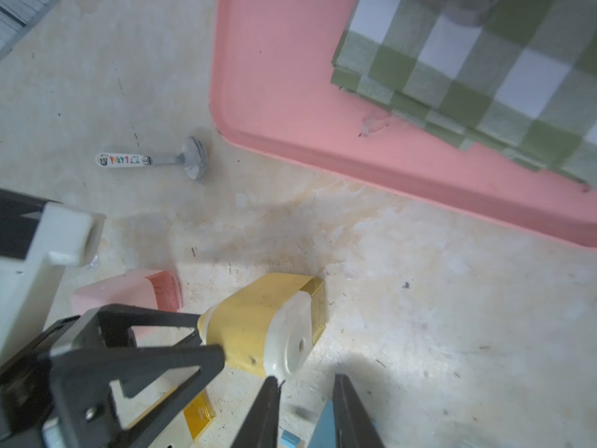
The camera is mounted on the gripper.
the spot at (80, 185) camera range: 14.5 in
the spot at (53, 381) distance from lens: 4.5 in
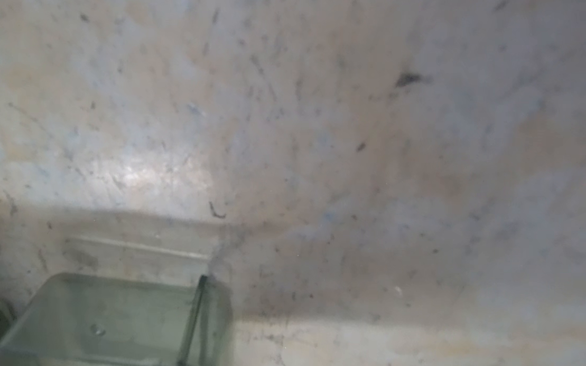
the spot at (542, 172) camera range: 3.2 in
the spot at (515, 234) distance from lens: 3.5 in
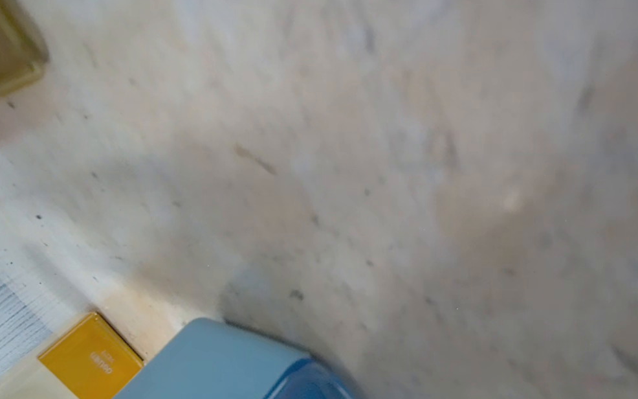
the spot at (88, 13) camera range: 3.1 in
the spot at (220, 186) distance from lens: 3.4 in
